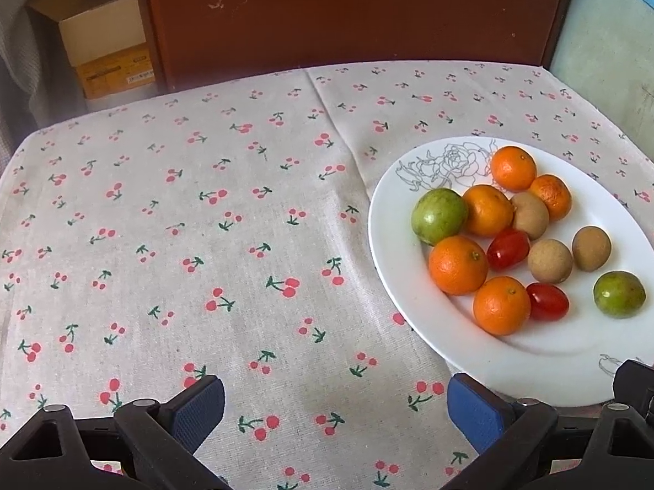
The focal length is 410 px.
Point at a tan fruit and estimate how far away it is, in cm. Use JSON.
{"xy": [549, 259], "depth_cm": 20.7}
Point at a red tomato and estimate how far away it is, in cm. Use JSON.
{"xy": [549, 301], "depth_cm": 19.5}
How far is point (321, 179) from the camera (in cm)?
26.0
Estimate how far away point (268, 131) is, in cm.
29.5
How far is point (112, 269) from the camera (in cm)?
22.2
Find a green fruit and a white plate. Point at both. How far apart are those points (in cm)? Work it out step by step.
Green fruit: at (439, 217), depth ≈ 21.1 cm
White plate: at (564, 364), depth ≈ 18.5 cm
Offset in the image plane ≈ 9.8 cm
Depth offset = 21.1 − 18.5 = 2.6 cm
Straight-line distance = √(offset in the image plane² + depth offset²) = √(9.8² + 2.6²) = 10.1 cm
